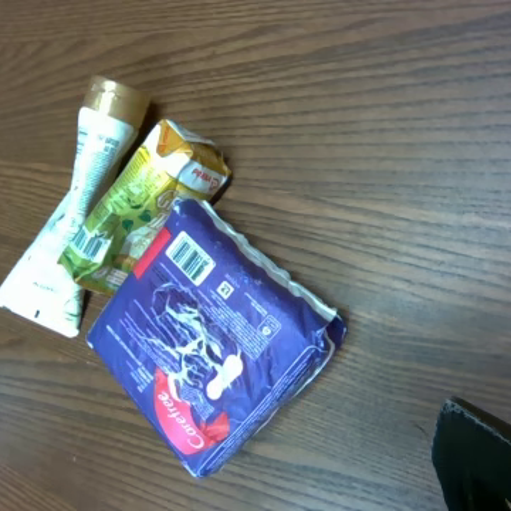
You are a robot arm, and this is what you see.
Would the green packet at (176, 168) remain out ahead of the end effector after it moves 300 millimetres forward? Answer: no
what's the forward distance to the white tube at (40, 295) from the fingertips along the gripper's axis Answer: 9.7 inches forward.
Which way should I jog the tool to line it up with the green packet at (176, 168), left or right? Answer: For the green packet at (176, 168), it's left.
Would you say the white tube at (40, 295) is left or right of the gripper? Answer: Left, judging by the image.
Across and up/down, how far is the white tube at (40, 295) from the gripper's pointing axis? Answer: You'd move 5.4 inches left and 4.4 inches down.
